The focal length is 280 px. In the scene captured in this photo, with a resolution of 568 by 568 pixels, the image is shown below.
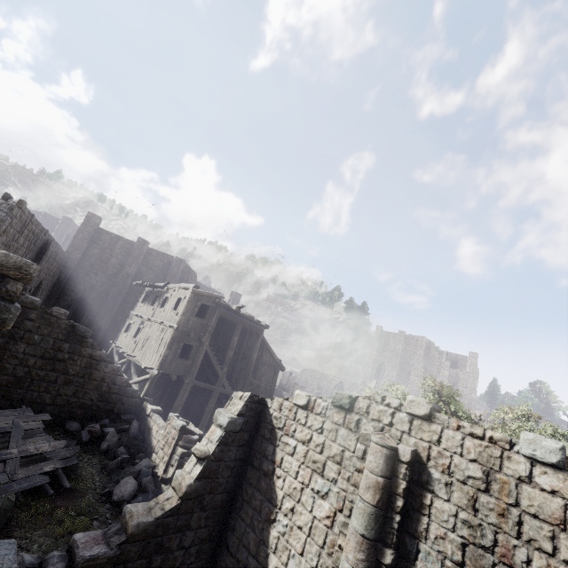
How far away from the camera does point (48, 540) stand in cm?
773

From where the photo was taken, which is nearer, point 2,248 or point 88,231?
point 2,248

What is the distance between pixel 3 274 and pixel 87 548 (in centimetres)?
666

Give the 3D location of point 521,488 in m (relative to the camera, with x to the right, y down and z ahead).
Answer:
(4.55, 3.92, 5.44)

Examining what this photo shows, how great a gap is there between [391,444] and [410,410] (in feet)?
3.14

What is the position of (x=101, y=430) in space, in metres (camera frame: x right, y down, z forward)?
(-8.72, 7.02, 13.58)

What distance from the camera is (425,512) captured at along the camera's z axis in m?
6.20

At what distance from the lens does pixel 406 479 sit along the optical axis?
6.44 m

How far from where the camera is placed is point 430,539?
5.96 metres

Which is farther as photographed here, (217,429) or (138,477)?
(138,477)

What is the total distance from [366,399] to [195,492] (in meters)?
5.83

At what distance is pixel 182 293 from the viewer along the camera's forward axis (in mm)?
19766

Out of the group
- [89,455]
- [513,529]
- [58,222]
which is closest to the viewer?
[513,529]

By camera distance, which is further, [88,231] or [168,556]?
[88,231]

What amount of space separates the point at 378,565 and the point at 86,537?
7.02 meters

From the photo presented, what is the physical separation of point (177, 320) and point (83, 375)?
220 inches

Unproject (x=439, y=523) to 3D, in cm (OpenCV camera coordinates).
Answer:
(328, 504, 598)

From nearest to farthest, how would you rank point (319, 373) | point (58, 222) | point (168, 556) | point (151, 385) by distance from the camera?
point (168, 556) → point (151, 385) → point (319, 373) → point (58, 222)

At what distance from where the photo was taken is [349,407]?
27.0 ft

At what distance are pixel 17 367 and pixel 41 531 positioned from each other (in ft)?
24.5

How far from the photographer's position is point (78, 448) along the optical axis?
36.4 feet

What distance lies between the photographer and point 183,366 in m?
18.4

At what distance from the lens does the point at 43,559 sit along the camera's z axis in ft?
21.1
